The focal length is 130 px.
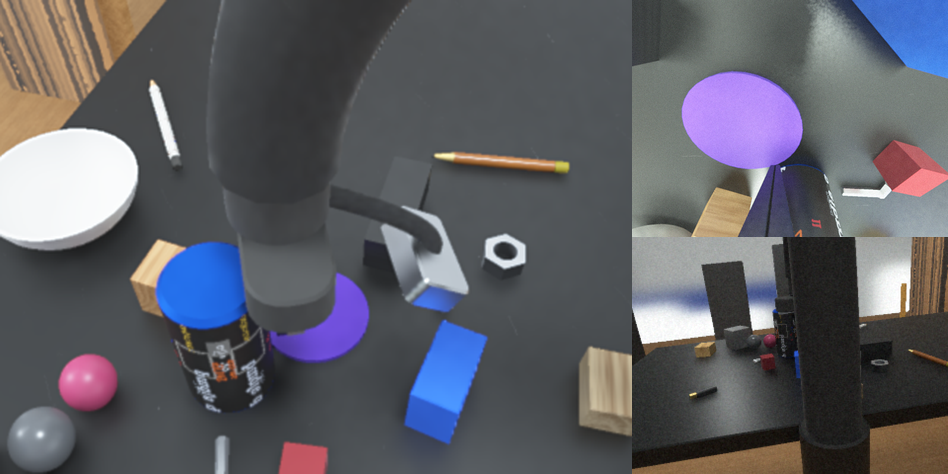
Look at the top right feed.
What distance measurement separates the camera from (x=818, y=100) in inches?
3.68

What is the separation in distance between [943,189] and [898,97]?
0.507ft

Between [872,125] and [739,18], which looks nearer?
[739,18]

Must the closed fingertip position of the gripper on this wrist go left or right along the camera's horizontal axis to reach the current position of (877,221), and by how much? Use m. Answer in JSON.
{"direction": "right", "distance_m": 0.143}

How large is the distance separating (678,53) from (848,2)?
0.09 metres

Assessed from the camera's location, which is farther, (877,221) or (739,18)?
(877,221)

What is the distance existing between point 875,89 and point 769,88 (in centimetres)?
7.0

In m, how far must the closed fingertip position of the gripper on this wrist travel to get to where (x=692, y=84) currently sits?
0.08

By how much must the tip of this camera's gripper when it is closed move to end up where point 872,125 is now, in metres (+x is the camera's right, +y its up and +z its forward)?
(0.075, 0.034, 0.001)

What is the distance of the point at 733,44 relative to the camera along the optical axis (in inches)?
2.93

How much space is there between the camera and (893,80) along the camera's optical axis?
0.09 meters

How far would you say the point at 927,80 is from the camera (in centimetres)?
8.7

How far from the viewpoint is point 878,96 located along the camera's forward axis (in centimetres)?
9.2

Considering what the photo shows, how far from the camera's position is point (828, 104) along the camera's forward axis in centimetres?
9.5

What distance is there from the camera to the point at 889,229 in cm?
21.8

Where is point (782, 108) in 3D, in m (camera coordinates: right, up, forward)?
(-0.005, 0.007, 0.092)

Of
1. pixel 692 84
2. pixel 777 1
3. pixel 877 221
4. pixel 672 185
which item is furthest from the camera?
pixel 877 221

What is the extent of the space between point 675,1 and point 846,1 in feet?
0.27

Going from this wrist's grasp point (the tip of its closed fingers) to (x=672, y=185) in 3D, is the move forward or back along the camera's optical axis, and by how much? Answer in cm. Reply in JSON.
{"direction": "forward", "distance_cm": 3.9}

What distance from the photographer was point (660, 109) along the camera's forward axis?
0.10 m

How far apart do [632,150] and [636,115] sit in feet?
0.14

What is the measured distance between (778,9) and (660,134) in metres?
0.12

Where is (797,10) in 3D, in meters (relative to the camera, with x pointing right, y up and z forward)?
(0.004, 0.054, 0.067)

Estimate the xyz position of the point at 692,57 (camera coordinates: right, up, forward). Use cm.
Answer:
(-5.6, 3.5, 7.8)

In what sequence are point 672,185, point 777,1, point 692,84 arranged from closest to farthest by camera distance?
1. point 777,1
2. point 692,84
3. point 672,185

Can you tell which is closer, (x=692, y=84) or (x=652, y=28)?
(x=652, y=28)

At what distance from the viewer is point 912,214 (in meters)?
0.19
